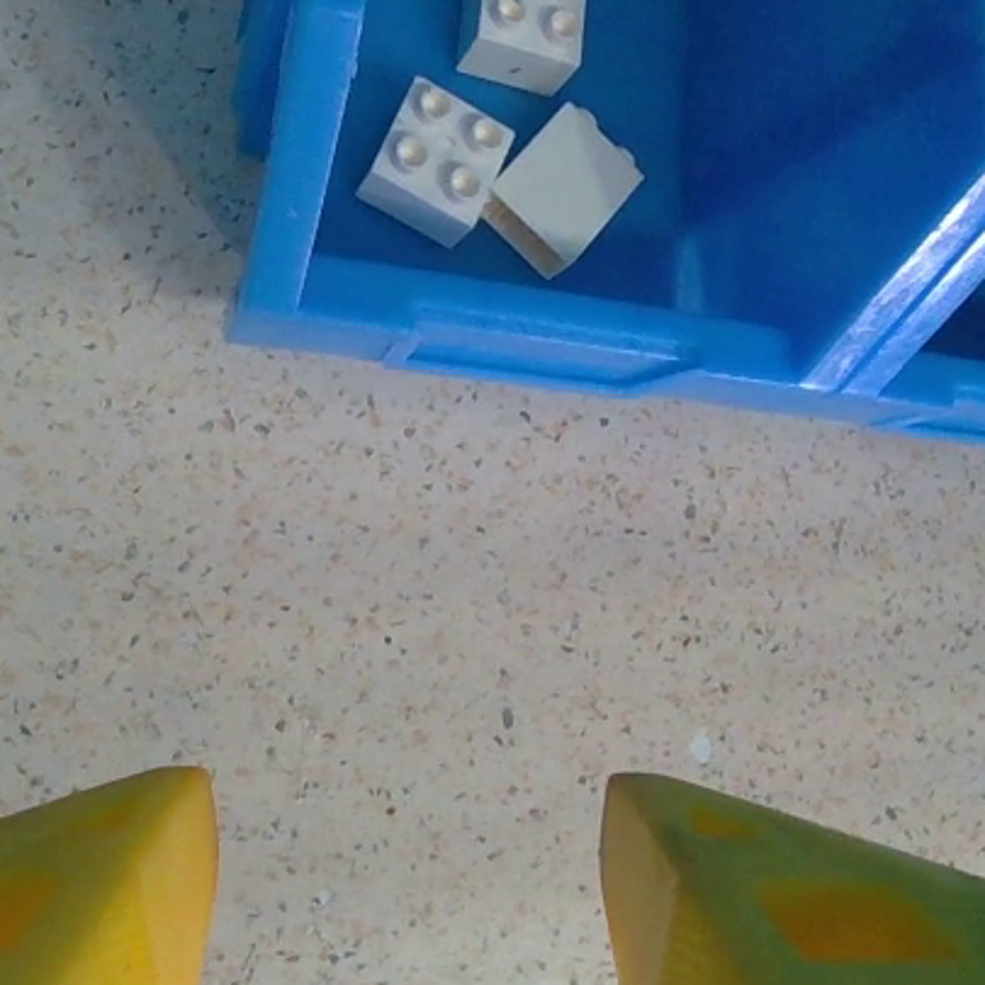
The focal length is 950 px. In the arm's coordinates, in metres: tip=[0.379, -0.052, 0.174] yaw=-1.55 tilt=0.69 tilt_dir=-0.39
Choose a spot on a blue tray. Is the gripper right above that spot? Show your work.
Blue tray: at (828, 76)
Spot straight below the gripper: (217, 694)
Gap right in the picture ~ 0.143 m
Gap up in the picture ~ 0.158 m
Picture right, in the arm's axes = (cos(yaw), sin(yaw)) = (cos(-1.55), sin(-1.55)) = (0.021, -1.000)
Picture up, in the arm's axes = (-sin(yaw), cos(yaw)) = (1.000, 0.021)
Move = gap right * picture right + gap up * picture up = 0.143 * (0.021, -1.000) + 0.158 * (1.000, 0.021) = (0.161, -0.140) m
Target = tip + move = (0.379, -0.052) + (0.161, -0.140) = (0.540, -0.192) m
Distance to move = sqrt(0.161**2 + (-0.140)**2) = 0.213 m
Lined up (within 0.02 m)? 0.213 >= 0.02, so no
